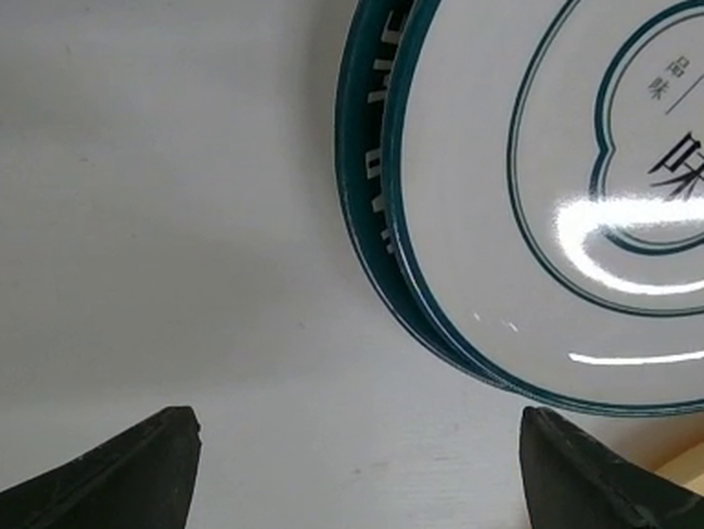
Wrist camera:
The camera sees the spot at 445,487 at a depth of 0.27 m.
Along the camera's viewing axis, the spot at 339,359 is 0.23 m out.
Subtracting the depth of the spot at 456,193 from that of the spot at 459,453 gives 0.07 m.
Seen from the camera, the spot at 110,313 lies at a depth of 0.21 m.
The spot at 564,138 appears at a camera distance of 0.18 m.
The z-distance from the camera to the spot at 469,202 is 0.19 m.
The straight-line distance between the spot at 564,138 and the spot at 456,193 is 0.03 m.
